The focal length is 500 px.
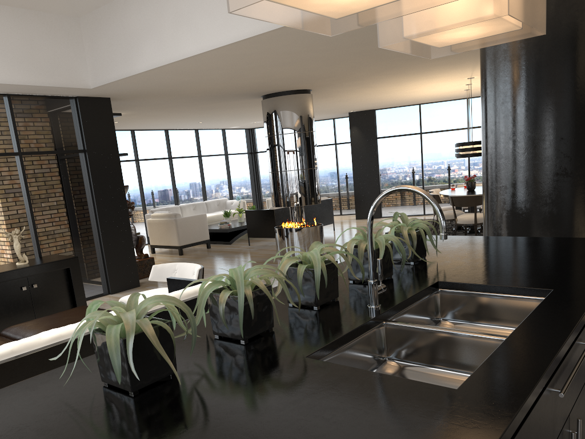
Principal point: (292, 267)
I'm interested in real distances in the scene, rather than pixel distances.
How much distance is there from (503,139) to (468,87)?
712cm

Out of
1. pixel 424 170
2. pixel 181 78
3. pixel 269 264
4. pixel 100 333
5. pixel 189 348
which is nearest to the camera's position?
pixel 100 333

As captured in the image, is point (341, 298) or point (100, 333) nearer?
point (100, 333)

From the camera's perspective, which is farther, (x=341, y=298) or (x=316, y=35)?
(x=316, y=35)

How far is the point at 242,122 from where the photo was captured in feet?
42.0

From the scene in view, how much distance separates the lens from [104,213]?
710cm

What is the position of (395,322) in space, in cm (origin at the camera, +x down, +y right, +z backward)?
(18, 34, -169)

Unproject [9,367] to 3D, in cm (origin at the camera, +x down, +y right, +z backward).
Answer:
(51, -143, -256)

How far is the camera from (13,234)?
5801 millimetres

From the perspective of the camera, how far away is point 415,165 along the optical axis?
12.7 metres

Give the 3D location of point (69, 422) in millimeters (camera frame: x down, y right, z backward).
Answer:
(344, -498, -1125)

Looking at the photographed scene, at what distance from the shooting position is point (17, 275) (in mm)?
5589

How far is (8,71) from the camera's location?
18.1ft

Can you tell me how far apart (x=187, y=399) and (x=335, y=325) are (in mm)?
589

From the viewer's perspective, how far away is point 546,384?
1179mm

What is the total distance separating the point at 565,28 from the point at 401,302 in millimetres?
2782

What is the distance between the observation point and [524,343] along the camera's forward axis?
4.33 ft

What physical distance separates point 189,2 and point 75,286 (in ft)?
11.4

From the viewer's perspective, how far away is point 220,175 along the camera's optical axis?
14.2m

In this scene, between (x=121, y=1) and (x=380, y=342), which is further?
(x=121, y=1)

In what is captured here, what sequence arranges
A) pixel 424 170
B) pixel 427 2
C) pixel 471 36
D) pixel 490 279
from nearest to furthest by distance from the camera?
1. pixel 427 2
2. pixel 490 279
3. pixel 471 36
4. pixel 424 170

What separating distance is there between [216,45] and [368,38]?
1.50 metres

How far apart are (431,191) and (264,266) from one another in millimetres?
9157
